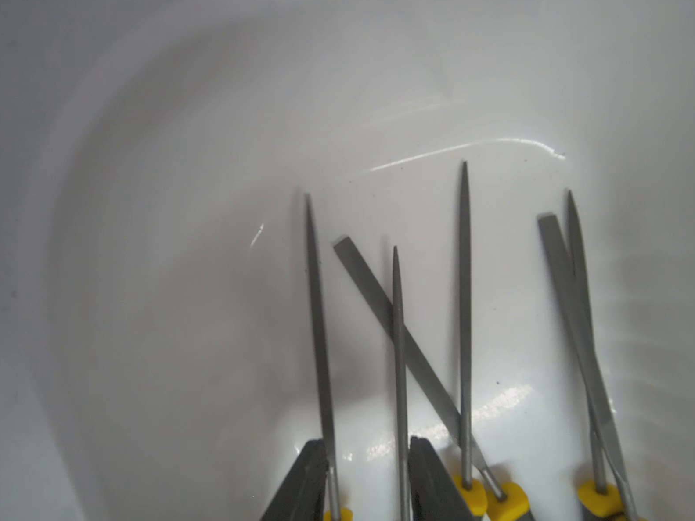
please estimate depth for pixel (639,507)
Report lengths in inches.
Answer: Somewhere near 5.0 in.
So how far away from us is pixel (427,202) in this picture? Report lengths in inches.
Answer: It's about 4.5 in away.
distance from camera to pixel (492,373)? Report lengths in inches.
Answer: 4.8 in, roughly.
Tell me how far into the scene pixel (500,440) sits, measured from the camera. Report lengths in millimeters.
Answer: Roughly 124 mm from the viewpoint.
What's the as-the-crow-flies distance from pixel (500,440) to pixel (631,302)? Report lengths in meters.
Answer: Somewhere around 0.074 m.
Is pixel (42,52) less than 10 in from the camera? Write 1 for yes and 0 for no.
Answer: 1
